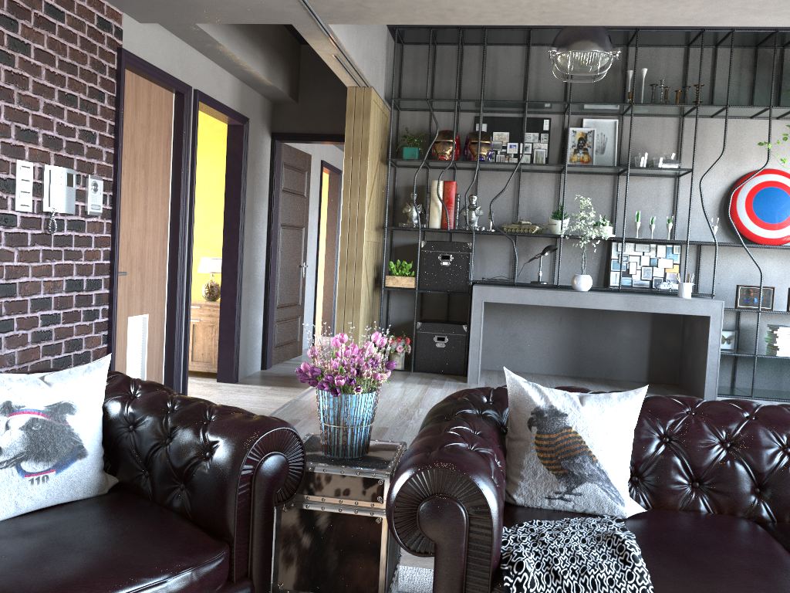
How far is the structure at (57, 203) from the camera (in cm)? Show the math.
Endpoints: (56, 166), (54, 233)
True span ≈ 37.5 cm
Span in the image = √((56 - 54)² + (233 - 166)²) = 67 px
Focal length ≈ 680 px
Depth = focal length · true span / span in the image = 680 · 37.5 / 67 = 380.6 cm
